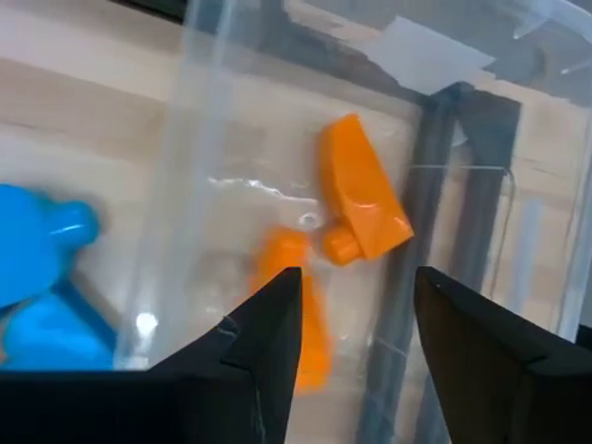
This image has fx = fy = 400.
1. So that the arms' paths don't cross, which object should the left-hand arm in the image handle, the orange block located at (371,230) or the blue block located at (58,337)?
The blue block
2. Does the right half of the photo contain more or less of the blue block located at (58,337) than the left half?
Less
